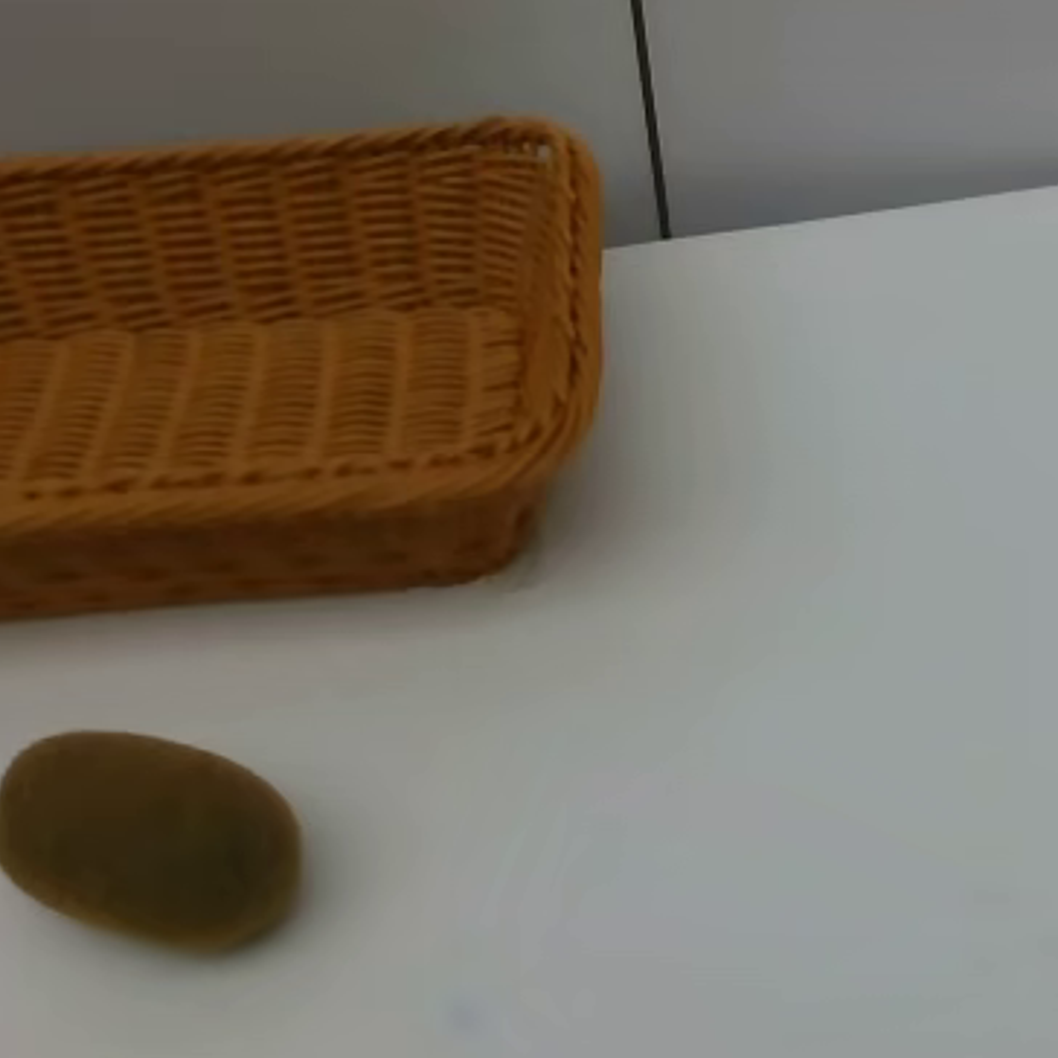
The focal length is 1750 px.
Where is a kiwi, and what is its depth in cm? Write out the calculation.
Location: (143, 838)
Opposite edges: (122, 935), (175, 742)
Size in pixels = sqrt((175 - 122)^2 + (935 - 742)^2) = 200 px
Actual size ≈ 4.9 cm
Distance from the camera = focal length * actual size / size in pixels = 1750 * 4.9 / 200 = 42.9 cm
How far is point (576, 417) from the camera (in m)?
0.51
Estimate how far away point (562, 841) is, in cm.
47.5
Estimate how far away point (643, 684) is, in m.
0.52
